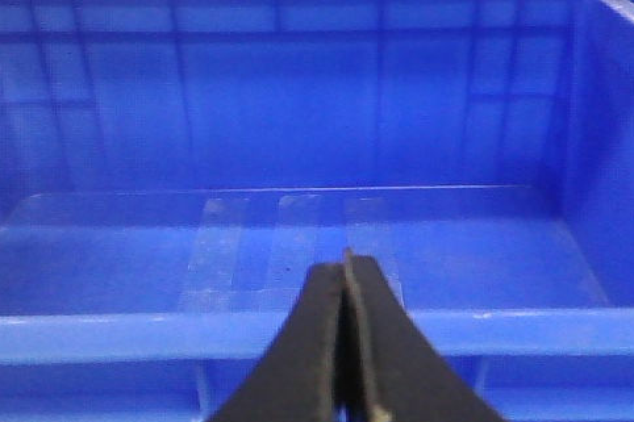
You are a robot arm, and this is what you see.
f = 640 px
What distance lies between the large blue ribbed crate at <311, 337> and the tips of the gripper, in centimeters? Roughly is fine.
about 3 centimeters
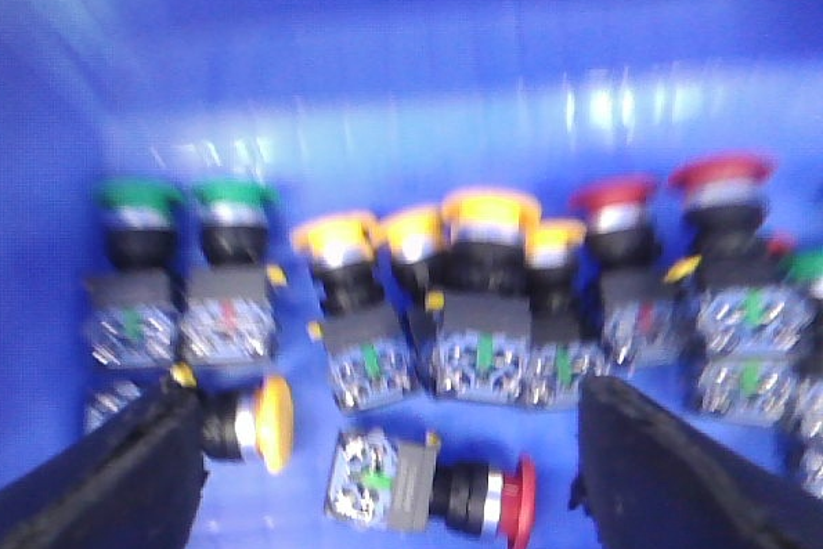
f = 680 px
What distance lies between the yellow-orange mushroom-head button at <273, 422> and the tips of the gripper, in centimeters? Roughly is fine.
about 15 centimeters
